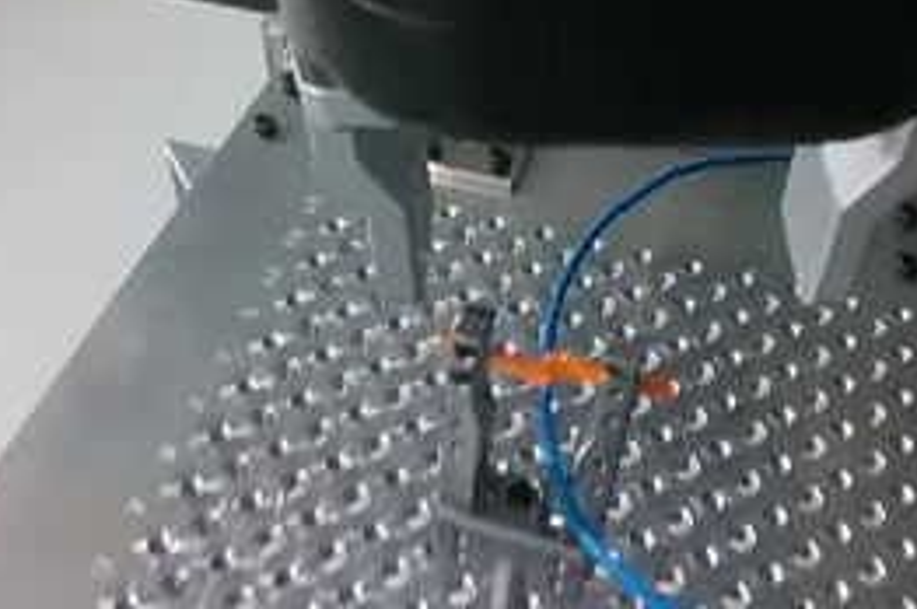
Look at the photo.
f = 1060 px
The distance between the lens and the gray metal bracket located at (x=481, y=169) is 44 cm.
